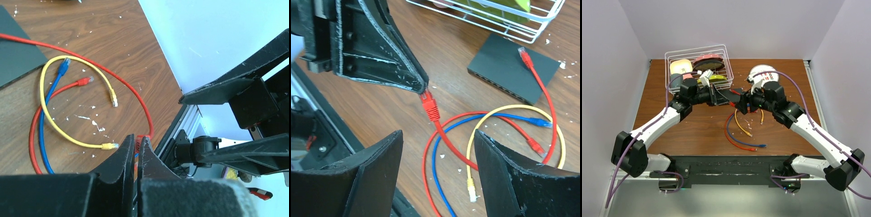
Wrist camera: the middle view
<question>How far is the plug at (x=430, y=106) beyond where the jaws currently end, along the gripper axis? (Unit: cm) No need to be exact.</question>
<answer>About 4 cm.</answer>
